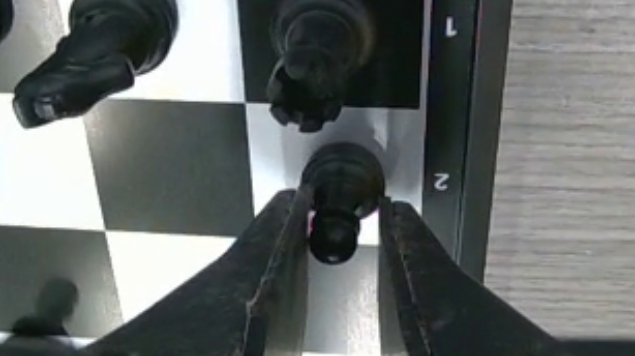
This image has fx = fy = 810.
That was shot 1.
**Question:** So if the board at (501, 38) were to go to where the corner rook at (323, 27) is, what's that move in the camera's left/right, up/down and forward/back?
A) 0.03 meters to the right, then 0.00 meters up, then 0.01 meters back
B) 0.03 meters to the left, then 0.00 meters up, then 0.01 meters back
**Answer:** B)

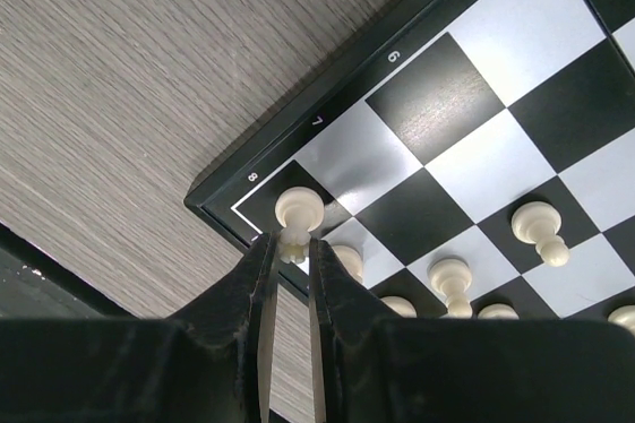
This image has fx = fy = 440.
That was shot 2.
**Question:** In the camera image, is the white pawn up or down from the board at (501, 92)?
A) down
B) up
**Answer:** A)

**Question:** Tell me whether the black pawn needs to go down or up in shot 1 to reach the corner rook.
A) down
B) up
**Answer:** B)

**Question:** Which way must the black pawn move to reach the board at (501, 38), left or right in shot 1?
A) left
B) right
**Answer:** B)

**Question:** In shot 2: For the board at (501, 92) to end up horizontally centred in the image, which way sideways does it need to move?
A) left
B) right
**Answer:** A)

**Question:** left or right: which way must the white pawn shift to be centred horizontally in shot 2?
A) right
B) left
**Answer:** B)

